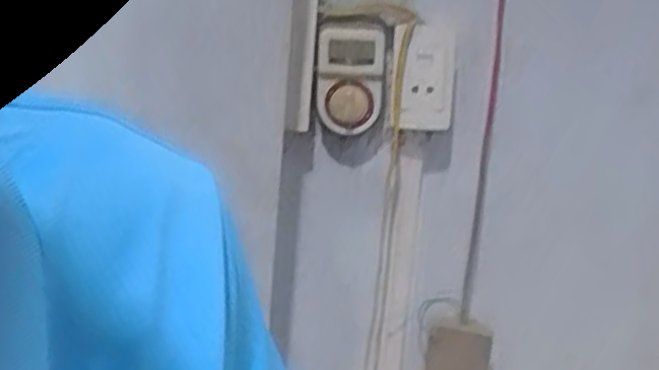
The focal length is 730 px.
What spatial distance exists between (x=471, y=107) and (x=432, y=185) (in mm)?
106

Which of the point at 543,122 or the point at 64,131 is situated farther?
the point at 543,122

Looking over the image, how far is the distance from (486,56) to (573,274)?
387mm

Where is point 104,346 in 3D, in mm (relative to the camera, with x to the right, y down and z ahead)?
(-73, 52, 237)

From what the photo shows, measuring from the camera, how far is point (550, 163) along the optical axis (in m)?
1.04

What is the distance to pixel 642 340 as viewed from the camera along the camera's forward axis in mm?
971

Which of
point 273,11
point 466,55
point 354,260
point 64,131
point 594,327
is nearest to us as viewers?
point 64,131

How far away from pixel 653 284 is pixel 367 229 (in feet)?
1.22

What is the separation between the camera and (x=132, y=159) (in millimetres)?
272

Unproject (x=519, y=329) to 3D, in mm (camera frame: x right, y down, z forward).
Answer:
(298, 228, 1145)

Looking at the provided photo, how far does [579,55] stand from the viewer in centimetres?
89.3

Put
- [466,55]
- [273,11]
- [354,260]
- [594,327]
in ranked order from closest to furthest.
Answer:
1. [273,11]
2. [466,55]
3. [354,260]
4. [594,327]

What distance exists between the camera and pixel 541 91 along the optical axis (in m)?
1.00

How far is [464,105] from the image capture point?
0.88m

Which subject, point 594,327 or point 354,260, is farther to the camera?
point 594,327

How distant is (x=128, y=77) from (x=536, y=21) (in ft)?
1.72

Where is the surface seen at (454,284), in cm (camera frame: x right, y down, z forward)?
(15.8, 12.6, 92.5)

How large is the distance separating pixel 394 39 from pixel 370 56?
0.04 metres

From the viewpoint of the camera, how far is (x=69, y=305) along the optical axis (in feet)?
0.77

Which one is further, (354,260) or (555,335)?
(555,335)

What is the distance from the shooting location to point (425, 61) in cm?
82.6

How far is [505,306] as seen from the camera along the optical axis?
3.882 ft

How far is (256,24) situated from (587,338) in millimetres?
654
